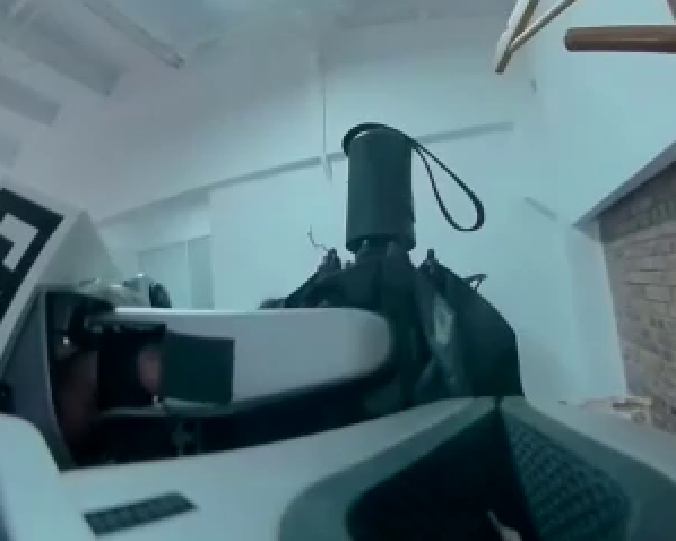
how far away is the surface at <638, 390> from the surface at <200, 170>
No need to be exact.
3.3 meters

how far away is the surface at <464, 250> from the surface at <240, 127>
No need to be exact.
1.9 meters

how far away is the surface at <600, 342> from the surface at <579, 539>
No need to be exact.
1.9 meters

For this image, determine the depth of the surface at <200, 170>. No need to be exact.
2.8 meters

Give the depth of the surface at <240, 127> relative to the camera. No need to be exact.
2.6 meters

